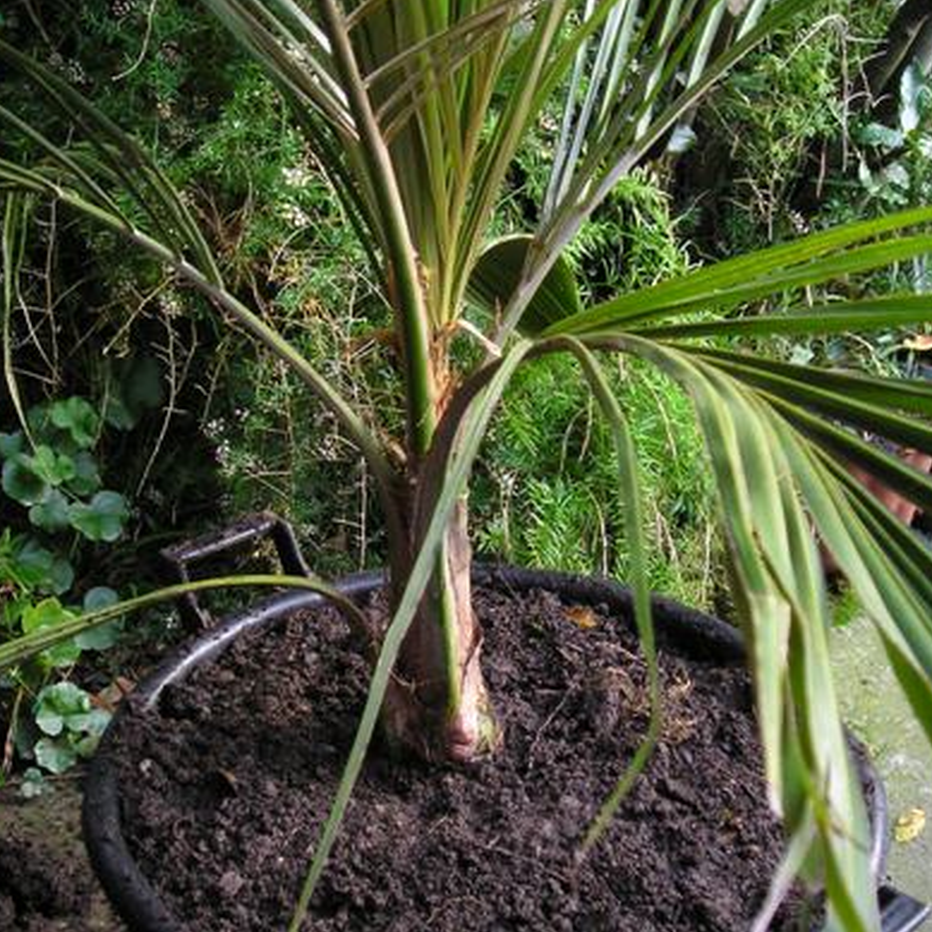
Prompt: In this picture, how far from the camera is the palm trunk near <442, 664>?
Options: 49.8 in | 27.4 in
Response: 49.8 in

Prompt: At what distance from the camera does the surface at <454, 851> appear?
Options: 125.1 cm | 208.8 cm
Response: 125.1 cm

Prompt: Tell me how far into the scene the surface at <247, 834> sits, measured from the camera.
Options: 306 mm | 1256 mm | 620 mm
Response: 1256 mm

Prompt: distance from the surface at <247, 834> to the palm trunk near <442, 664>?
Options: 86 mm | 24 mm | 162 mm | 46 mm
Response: 162 mm

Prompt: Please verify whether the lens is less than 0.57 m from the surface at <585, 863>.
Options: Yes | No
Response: No

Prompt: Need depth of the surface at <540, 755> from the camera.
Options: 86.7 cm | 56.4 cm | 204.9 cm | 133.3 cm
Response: 133.3 cm

